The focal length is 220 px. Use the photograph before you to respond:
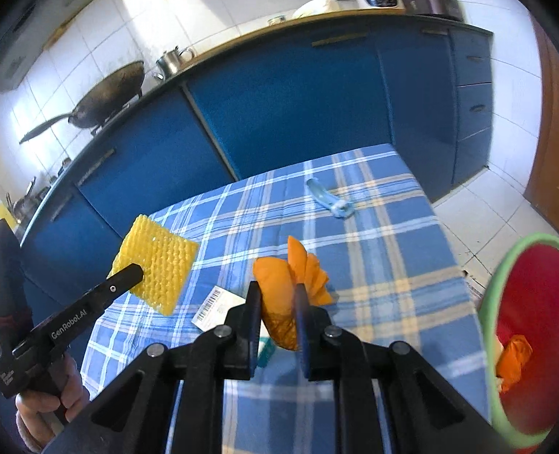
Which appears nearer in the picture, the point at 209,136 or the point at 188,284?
the point at 188,284

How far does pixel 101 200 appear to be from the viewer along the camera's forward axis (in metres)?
0.442

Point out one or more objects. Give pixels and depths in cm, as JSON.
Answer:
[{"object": "white medicine box", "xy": [218, 307], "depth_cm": 20.3}, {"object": "crumpled orange wrapper", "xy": [283, 286], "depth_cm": 11.5}]

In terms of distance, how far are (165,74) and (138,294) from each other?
831mm

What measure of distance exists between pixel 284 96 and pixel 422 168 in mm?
580

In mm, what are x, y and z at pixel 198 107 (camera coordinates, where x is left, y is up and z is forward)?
(172, 257, 403)

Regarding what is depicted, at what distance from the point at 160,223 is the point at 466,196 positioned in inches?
47.99

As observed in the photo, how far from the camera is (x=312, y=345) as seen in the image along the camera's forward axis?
72 millimetres

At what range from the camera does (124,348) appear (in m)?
0.225

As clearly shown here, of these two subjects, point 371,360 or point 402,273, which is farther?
point 402,273

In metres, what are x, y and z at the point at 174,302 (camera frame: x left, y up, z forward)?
(0.094, -0.067, 0.174)

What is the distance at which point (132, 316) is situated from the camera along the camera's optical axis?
264 mm

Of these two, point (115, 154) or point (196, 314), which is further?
point (115, 154)

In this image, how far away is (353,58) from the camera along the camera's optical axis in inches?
15.76

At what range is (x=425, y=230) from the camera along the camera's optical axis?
0.647 feet

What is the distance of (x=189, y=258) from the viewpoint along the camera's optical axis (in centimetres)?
18.6

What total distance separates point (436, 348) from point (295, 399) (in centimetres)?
11.8

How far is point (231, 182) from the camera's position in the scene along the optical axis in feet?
1.761
